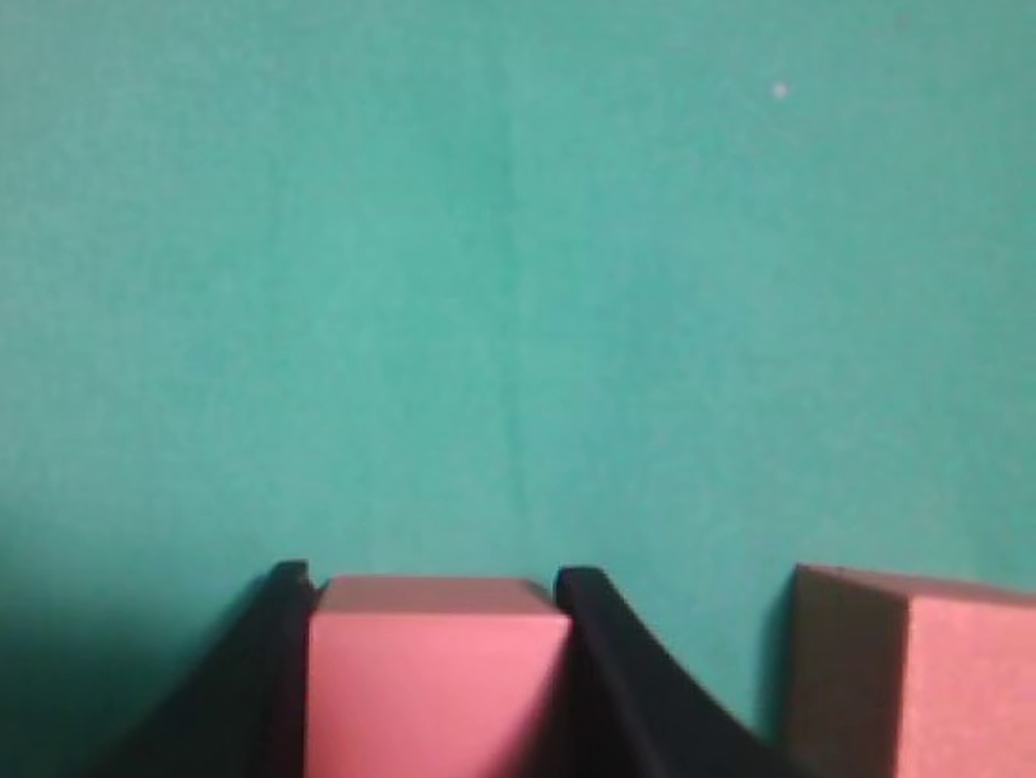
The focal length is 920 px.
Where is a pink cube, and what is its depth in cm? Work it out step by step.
Pixel: (433, 673)
Opposite edges: (308, 708), (559, 715)
Size in the image = sqrt((559 - 308)**2 + (715 - 708)**2) = 251 px
Real size ~ 2.8 cm
Distance from the camera = focal length * real size / size in the image = 920 * 2.8 / 251 = 10.3 cm
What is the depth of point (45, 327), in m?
0.133
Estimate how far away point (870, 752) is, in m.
0.117
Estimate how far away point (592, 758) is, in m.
0.098
